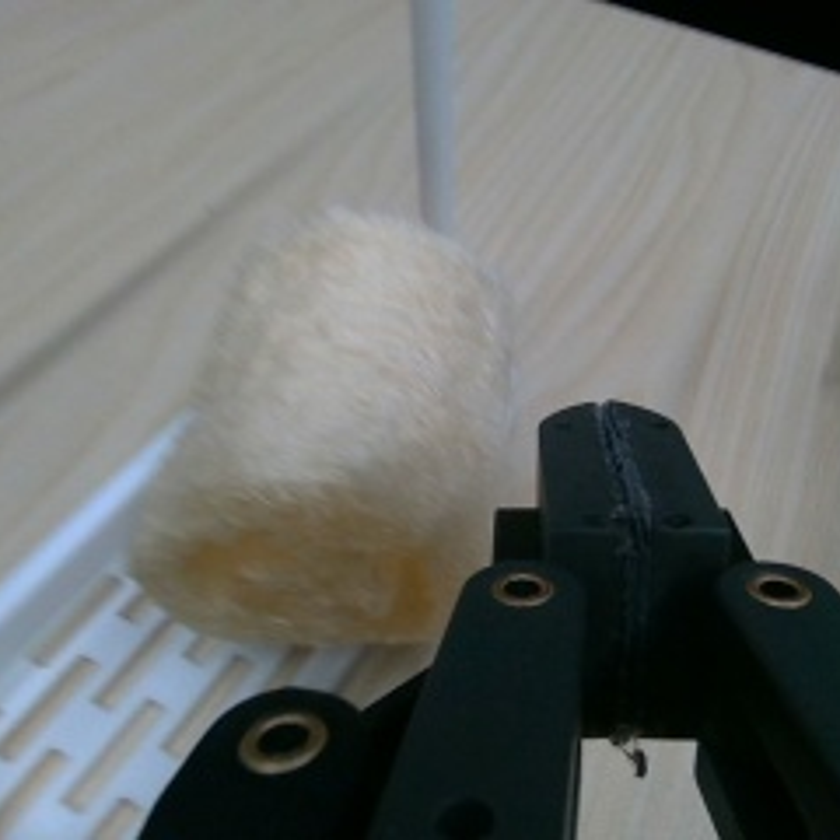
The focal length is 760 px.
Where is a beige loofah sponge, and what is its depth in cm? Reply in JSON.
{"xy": [316, 516], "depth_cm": 12.1}
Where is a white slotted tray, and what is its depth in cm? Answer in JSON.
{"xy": [33, 729], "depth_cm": 14.9}
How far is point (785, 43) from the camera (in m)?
0.39
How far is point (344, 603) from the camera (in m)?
0.14
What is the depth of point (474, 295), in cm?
15.5
